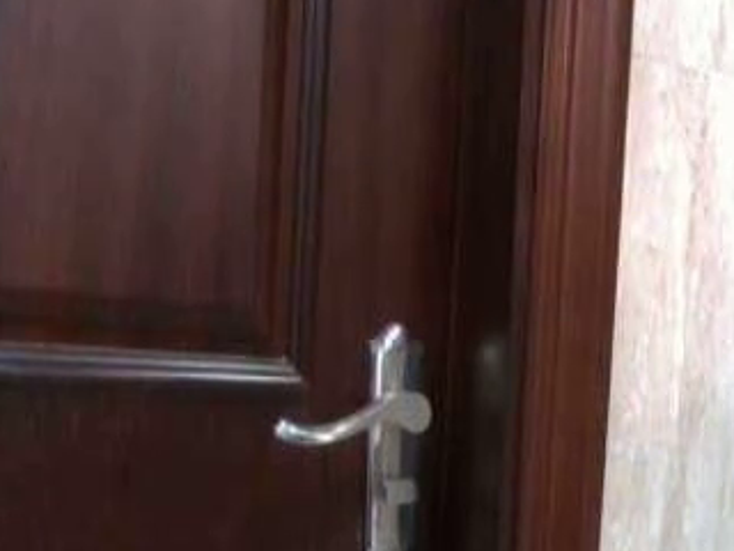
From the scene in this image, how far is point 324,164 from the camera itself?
587mm

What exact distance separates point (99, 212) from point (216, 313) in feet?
0.305

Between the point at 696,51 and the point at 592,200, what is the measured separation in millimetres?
148

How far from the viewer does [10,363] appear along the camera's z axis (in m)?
0.519

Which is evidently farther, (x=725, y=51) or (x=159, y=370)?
(x=725, y=51)

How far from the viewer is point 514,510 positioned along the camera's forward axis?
519mm

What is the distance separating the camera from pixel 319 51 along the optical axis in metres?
0.587

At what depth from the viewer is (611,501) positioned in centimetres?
54.7

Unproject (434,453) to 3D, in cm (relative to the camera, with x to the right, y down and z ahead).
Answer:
(5.6, 10.8, 59.5)

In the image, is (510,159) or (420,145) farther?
(420,145)

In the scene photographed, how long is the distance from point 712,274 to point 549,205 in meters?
0.165

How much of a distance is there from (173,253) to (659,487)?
0.393 meters

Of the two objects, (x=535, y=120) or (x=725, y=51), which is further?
(x=725, y=51)

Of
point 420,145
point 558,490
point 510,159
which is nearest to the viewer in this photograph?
point 558,490

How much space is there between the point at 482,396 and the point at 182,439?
0.733 feet

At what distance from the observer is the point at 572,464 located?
515 mm

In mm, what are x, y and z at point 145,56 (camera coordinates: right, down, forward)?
(-151, -112, 552)

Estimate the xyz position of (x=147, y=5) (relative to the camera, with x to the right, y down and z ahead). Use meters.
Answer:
(-0.149, -0.138, 0.553)

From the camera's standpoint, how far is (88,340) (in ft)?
1.758

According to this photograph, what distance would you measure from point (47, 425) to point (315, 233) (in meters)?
0.214

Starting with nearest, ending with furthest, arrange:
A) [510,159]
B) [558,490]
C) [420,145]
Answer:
[558,490] < [510,159] < [420,145]

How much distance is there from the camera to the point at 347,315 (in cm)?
59.0

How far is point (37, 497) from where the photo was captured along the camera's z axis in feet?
1.712
